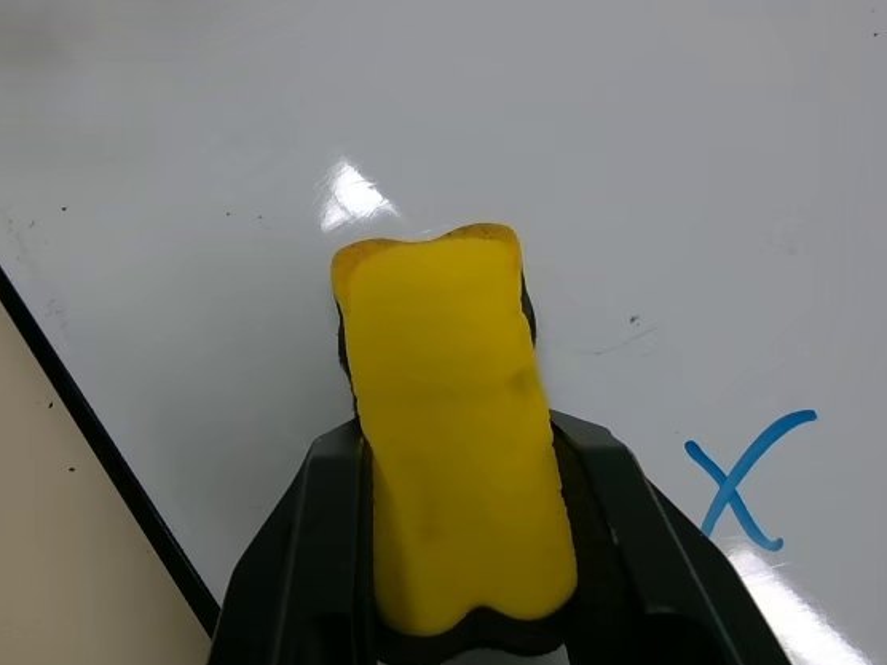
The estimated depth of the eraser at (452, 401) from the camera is 0.09 m.
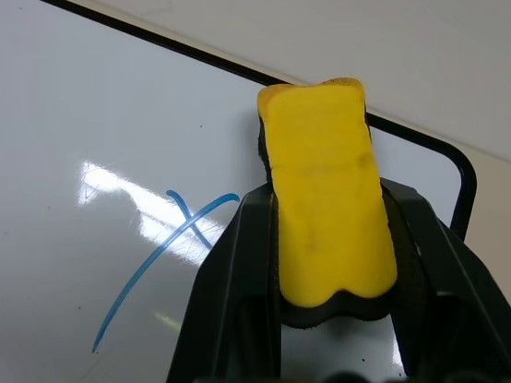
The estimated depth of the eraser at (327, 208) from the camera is 0.09 m.
